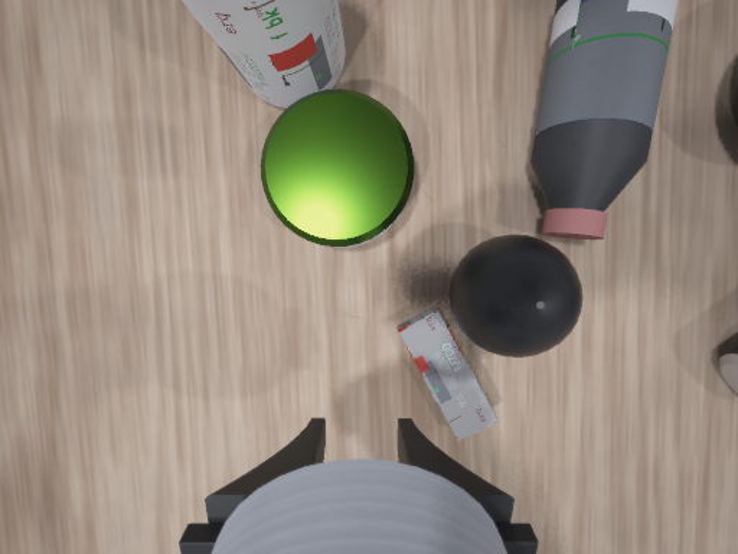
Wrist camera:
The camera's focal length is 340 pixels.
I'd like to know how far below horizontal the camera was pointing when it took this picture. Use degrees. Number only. 85
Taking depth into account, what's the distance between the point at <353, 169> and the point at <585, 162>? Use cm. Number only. 12
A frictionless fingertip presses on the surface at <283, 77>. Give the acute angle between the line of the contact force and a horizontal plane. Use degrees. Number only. 0
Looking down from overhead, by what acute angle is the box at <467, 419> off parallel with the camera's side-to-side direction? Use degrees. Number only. 61
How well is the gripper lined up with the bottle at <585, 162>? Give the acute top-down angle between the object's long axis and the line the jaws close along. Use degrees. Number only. 83
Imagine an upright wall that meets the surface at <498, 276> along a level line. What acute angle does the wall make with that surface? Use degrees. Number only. 51
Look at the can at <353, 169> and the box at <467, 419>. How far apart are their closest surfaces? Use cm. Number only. 6
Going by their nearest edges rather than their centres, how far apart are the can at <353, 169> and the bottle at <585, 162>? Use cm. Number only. 7
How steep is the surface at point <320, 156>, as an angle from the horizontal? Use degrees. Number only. 0
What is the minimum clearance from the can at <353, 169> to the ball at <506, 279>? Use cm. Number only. 4
